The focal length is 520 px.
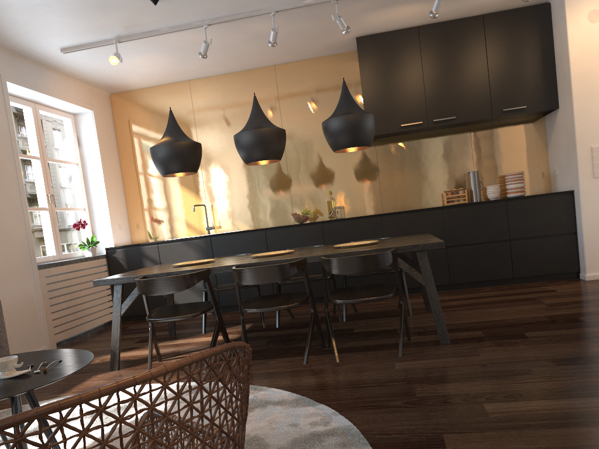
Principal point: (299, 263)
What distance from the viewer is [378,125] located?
5.57 meters

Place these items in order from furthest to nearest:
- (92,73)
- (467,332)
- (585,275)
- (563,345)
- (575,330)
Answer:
(92,73) > (585,275) > (467,332) > (575,330) > (563,345)

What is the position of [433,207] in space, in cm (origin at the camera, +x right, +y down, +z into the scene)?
(144, -60, 557)

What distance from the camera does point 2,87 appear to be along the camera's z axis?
460cm

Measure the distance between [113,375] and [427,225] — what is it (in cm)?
336

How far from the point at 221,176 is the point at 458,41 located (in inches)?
120

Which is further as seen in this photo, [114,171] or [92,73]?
[114,171]

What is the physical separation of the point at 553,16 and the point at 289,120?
294 centimetres

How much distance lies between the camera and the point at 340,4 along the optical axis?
4616 mm

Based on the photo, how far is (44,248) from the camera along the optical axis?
46.4 meters

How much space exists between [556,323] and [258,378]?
2106 millimetres

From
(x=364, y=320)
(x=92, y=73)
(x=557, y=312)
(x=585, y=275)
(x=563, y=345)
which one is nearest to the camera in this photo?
(x=563, y=345)

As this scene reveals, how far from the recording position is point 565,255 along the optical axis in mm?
5194

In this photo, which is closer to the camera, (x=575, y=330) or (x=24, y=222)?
(x=575, y=330)

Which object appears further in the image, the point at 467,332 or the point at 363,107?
the point at 363,107

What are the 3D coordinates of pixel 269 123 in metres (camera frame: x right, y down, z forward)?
(-0.23, -1.07, 3.96)

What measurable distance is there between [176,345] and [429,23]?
4.11m

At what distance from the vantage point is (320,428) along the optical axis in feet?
7.47

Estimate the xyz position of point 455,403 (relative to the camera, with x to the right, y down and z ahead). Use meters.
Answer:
(0.72, 0.65, 2.39)

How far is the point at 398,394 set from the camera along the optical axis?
2.60 m

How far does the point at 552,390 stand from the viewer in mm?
2407

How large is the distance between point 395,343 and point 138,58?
3.97 meters

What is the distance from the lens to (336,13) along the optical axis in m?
4.80
